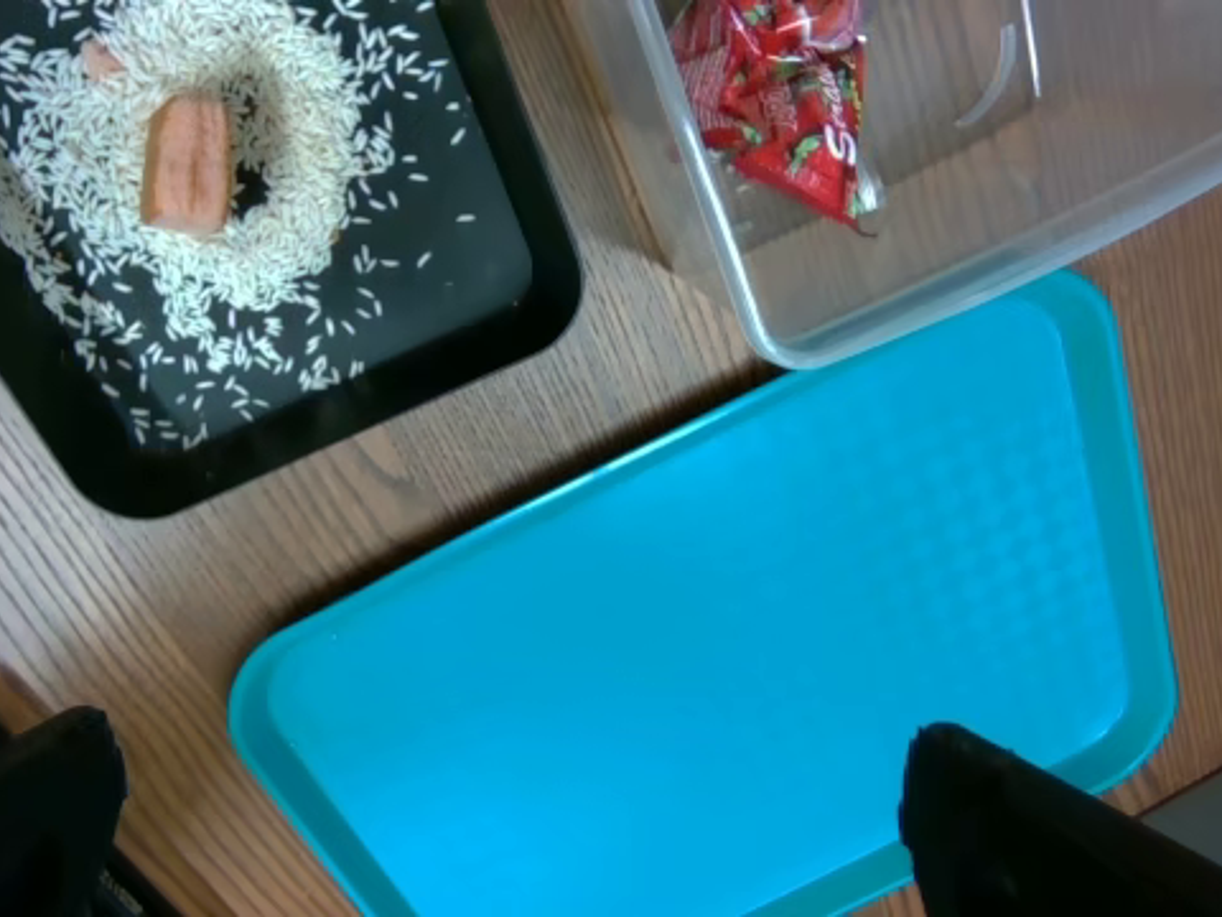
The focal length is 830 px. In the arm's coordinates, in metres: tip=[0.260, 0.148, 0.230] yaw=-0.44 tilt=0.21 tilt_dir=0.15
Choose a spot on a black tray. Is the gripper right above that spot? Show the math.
Black tray: at (451, 342)
Spot straight below the gripper: (407, 343)
Offset right in the image ≈ 0.017 m
Offset up in the image ≈ 0.000 m
Image right, in the arm's axes = (cos(yaw), sin(yaw)) = (cos(-0.44), sin(-0.44)) = (0.905, -0.426)
Image up, in the arm's axes = (-sin(yaw), cos(yaw)) = (0.426, 0.905)
Move = offset right × image right + offset up × image up = 0.017 × (0.905, -0.426) + 0.000 × (0.426, 0.905) = (0.015, -0.007) m
New position = tip + move = (0.260, 0.148) + (0.015, -0.007) = (0.275, 0.141) m
Length of the move = √(0.015² + (-0.007)²) = 0.017 m
Lined up (within 0.02 m)? 0.017 < 0.02, so yes
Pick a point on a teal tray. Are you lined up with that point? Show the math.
Teal tray: at (581, 727)
Spot straight below the gripper: (407, 343)
Offset right in the image ≈ 0.076 m
Offset up in the image ≈ -0.184 m
Image right, in the arm's axes = (cos(yaw), sin(yaw)) = (cos(-0.44), sin(-0.44)) = (0.905, -0.426)
Image up, in the arm's axes = (-sin(yaw), cos(yaw)) = (0.426, 0.905)
Move = offset right × image right + offset up × image up = 0.076 × (0.905, -0.426) + (-0.184) × (0.426, 0.905) = (-0.010, -0.199) m
New position = tip + move = (0.260, 0.148) + (-0.010, -0.199) = (0.250, -0.051) m
Length of the move = √((-0.010)² + (-0.199)²) = 0.199 m
Lined up (within 0.02 m)? 0.199 ≥ 0.02, so no
